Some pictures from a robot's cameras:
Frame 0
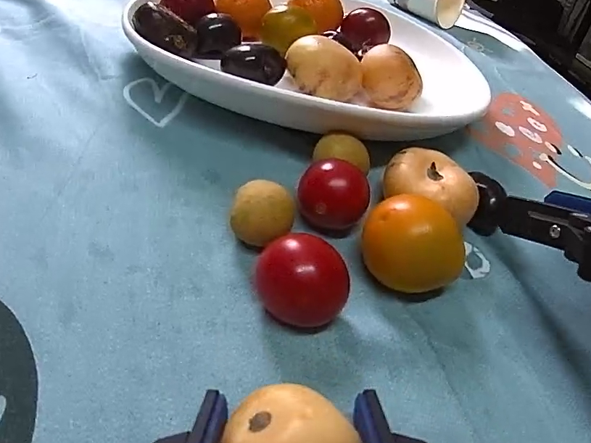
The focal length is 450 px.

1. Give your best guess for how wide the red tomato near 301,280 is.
Approximately 3.3 cm
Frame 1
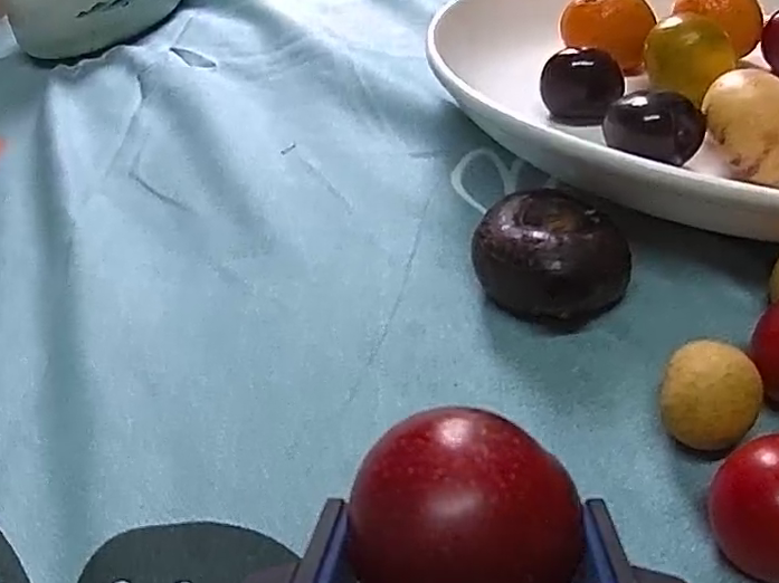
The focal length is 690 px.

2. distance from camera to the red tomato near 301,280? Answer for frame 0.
Approximately 14.3 cm
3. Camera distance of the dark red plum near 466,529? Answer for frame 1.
Approximately 9.6 cm
